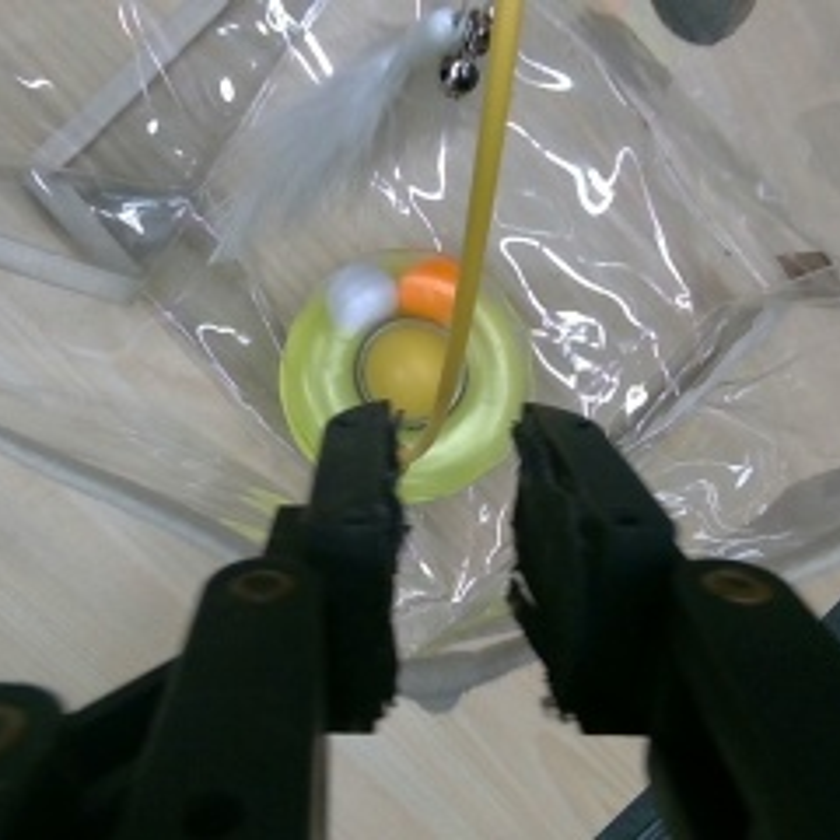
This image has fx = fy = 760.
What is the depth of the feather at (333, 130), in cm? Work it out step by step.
True span ≈ 3.5 cm
Edges: (308, 94), (361, 172)
Span in the image = √((361 − 308)² + (172 − 94)²) = 94 px
Distance from the camera = focal length × true span / span in the image = 760 × 3.5 / 94 = 28.3 cm
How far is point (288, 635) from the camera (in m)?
0.06
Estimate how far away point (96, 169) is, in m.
0.28
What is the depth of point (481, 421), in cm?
26.5
